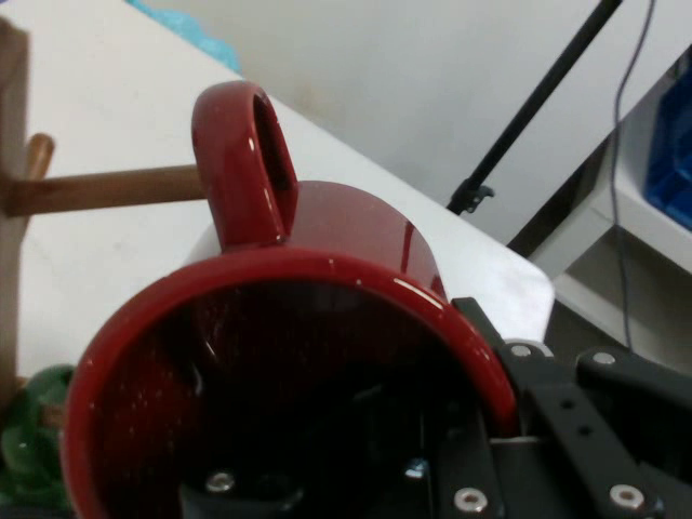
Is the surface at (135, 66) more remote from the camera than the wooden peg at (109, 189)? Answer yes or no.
Yes
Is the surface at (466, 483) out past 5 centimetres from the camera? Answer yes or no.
Yes
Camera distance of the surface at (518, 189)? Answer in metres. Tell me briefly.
The surface at (518, 189) sits 1.114 metres from the camera.
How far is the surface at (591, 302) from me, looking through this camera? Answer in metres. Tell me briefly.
The camera sees the surface at (591, 302) at a depth of 1.233 metres.
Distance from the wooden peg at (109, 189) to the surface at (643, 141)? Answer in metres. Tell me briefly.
The Euclidean distance from the surface at (643, 141) to the wooden peg at (109, 189) measures 1.158 metres.
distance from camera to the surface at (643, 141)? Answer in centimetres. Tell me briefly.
From the viewpoint of this photo, the surface at (643, 141) is 114.6 centimetres away.
